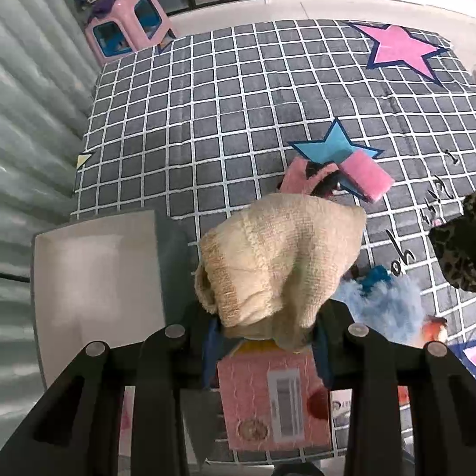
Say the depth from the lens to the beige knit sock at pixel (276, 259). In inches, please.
approximately 3.5 inches

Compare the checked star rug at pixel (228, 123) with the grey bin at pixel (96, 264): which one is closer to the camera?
the grey bin

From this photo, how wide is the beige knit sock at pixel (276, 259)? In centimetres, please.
approximately 5.0 centimetres

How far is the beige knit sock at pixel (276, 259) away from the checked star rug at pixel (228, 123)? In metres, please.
approximately 0.339 metres

